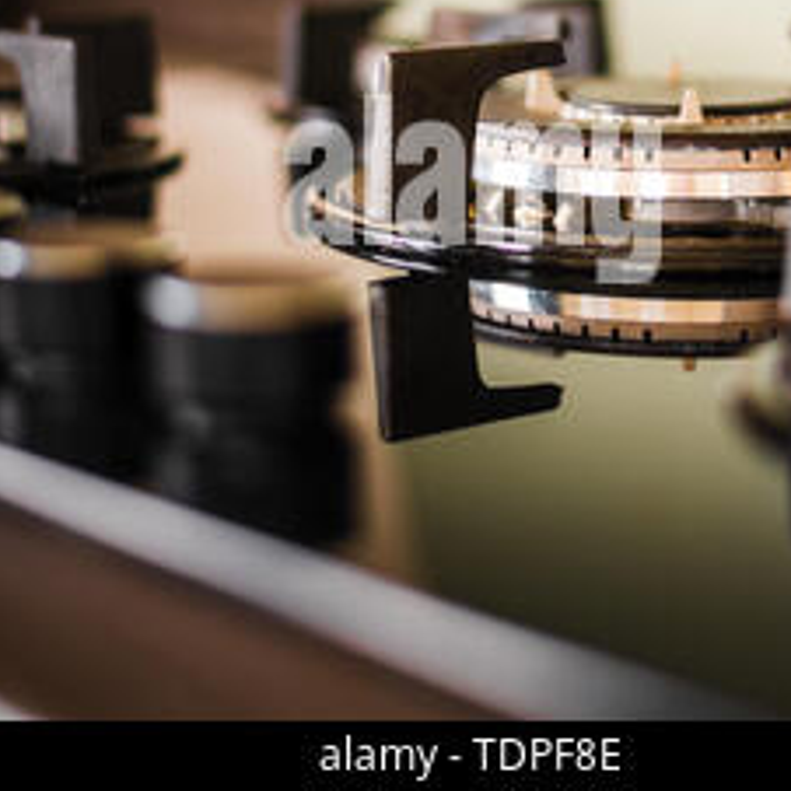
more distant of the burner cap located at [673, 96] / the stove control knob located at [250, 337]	The burner cap.
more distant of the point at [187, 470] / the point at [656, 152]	The point at [656, 152].
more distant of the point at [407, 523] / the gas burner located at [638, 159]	The gas burner located at [638, 159].
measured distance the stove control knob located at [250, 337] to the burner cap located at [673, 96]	21.5 cm.
